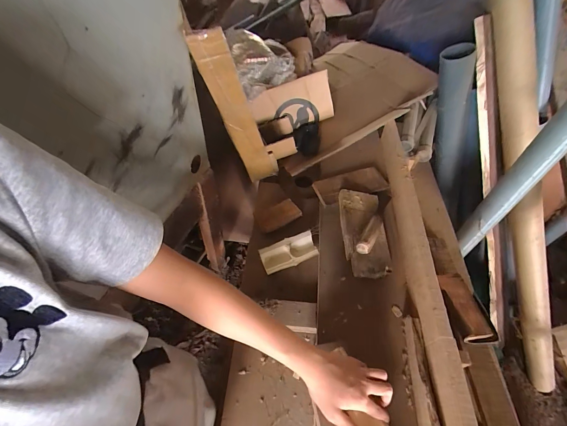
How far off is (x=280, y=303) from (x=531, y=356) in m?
1.085

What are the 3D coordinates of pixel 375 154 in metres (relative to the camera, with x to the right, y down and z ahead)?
(0.292, -0.184, 0.881)

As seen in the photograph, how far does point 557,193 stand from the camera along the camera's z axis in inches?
42.61

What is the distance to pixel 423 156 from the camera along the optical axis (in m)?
0.774

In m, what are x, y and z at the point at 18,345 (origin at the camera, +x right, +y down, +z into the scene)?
(-0.157, 0.078, 0.165)

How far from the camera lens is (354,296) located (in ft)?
1.842

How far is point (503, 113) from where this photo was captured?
79.6 centimetres

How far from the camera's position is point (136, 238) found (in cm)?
24.1

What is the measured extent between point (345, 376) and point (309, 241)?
318mm

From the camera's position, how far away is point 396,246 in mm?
650

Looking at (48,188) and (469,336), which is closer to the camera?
(48,188)

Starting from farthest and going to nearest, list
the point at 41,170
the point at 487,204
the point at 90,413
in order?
the point at 487,204 → the point at 90,413 → the point at 41,170

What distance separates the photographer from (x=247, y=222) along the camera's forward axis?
1.281 metres

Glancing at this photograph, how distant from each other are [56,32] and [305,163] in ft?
1.899

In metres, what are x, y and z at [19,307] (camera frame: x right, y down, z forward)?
(-0.158, 0.056, 0.167)

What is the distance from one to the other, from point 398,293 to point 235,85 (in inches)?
21.36

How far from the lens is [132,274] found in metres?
0.250

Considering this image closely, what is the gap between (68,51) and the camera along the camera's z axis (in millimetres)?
396

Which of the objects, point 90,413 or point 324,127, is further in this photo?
point 324,127

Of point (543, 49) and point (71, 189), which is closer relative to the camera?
point (71, 189)

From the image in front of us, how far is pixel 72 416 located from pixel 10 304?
8.8 centimetres

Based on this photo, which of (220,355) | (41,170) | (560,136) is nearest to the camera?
(41,170)

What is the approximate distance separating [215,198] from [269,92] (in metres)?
0.399
